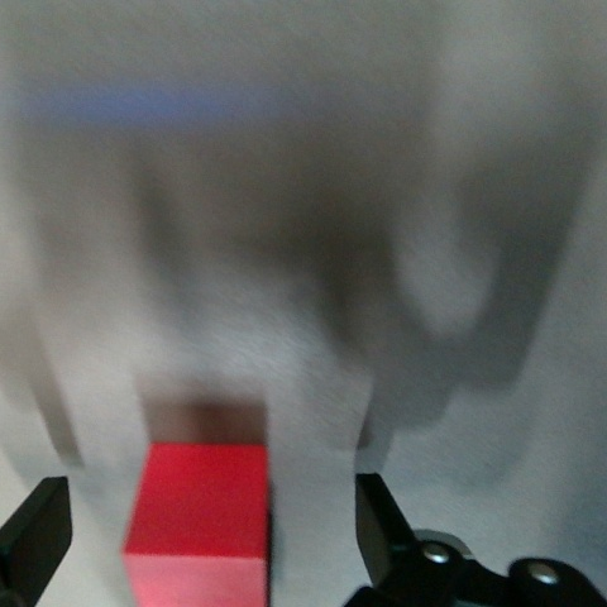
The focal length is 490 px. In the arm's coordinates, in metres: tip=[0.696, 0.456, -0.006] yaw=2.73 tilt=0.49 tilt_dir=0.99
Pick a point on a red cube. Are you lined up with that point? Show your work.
Red cube: pixel (201, 520)
Where the gripper would land: (213, 483)
Offset right in the picture ≈ 0.000 m
Offset up in the picture ≈ 0.017 m (as if seen from straight overhead; perspective puts the point's pixel below the landing spot)
Picture right, in the arm's axes = (cos(yaw), sin(yaw)) = (cos(2.73), sin(2.73)) = (-0.916, 0.400)
Picture up, in the arm's axes = (-sin(yaw), cos(yaw)) = (-0.400, -0.916)
Move = offset right × picture right + offset up × picture up = 0.000 × (-0.916, 0.400) + 0.017 × (-0.400, -0.916) = (-0.007, -0.016) m
Target = tip + move = (0.696, 0.456) + (-0.007, -0.016) = (0.689, 0.440) m
Length of the move = √((-0.007)² + (-0.016)²) = 0.017 m
Lined up (within 0.02 m)? 0.017 < 0.02, so yes
